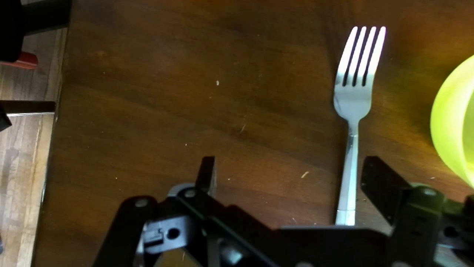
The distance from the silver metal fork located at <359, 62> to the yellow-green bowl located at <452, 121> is 6.9 cm.
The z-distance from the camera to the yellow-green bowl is 16.6 cm.
